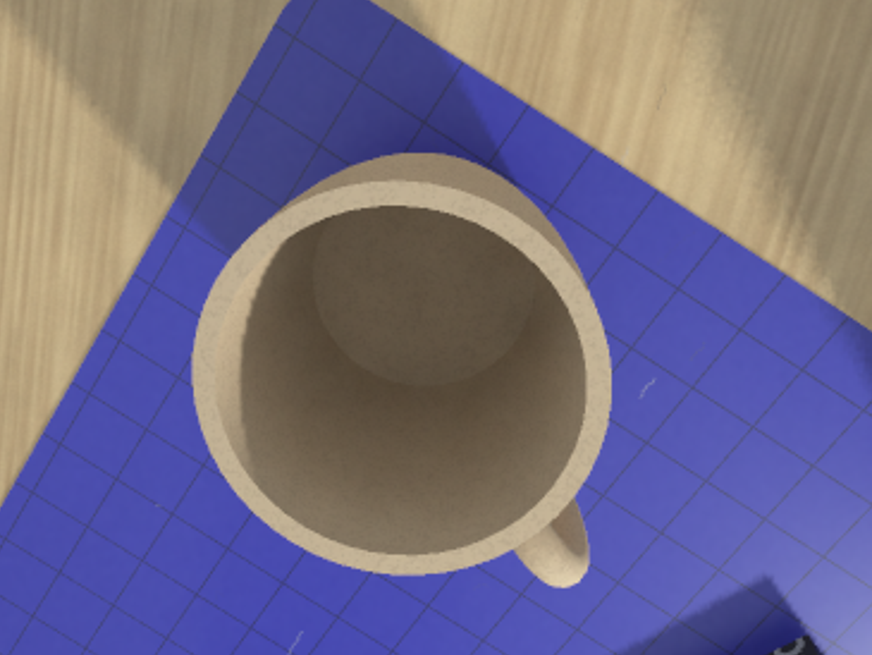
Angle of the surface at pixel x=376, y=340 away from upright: 90 deg
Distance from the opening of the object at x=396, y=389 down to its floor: 0.082 m
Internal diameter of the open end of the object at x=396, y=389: 0.074 m
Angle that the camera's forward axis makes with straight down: 18 deg
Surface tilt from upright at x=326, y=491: 2 deg
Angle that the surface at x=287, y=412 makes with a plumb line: 4 deg
